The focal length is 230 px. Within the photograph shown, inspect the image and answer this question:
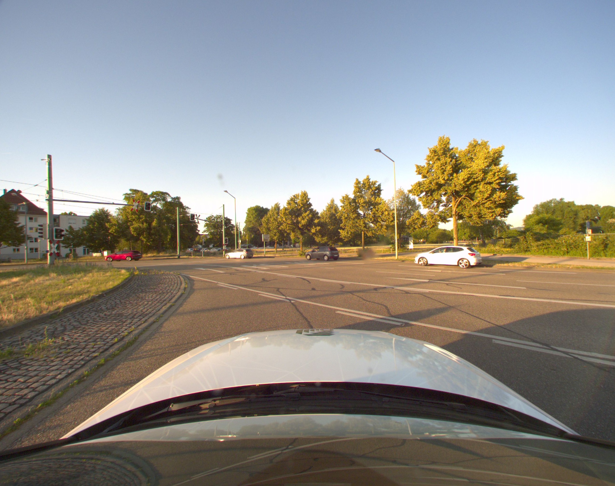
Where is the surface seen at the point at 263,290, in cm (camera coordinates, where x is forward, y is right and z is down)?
(768, -162, 162)

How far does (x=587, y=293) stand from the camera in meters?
6.89

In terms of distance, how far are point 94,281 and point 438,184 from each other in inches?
851

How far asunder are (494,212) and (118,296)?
21.5 m

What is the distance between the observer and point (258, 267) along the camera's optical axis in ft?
56.4

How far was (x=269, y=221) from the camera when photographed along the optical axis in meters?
45.2

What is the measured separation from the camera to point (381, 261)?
20.7m

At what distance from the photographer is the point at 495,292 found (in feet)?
23.2

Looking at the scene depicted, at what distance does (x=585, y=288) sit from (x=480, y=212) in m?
10.6

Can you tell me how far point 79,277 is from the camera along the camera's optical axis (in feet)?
35.9

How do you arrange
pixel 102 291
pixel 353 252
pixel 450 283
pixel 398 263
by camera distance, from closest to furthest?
pixel 102 291 → pixel 450 283 → pixel 398 263 → pixel 353 252

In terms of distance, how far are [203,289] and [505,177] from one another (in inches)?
780

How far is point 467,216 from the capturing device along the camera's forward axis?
18.0m

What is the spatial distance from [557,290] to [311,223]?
89.4 feet

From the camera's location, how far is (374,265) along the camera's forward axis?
675 inches

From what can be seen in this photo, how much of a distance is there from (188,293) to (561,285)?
13.0 meters

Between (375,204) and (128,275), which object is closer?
(128,275)

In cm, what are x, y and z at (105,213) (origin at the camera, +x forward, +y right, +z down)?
(4732, -4250, -578)

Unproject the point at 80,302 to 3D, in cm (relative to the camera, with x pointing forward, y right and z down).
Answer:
(565, -568, 147)

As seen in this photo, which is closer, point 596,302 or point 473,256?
point 596,302

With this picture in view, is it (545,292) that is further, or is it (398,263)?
(398,263)

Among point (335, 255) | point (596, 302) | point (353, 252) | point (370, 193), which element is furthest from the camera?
point (353, 252)

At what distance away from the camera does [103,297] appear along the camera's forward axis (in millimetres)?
6623
